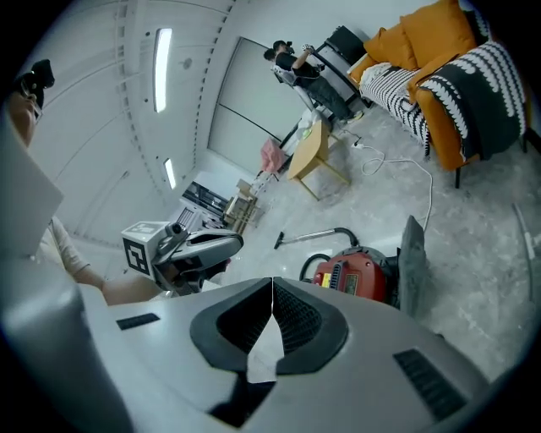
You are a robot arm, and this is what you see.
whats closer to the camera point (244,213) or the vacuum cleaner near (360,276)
vacuum cleaner near (360,276)
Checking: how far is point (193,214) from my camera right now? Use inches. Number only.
318.5
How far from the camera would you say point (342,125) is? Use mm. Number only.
1683
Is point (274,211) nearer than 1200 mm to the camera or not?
No
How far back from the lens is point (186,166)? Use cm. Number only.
395.2
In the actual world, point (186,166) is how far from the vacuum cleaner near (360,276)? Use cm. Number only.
532.2
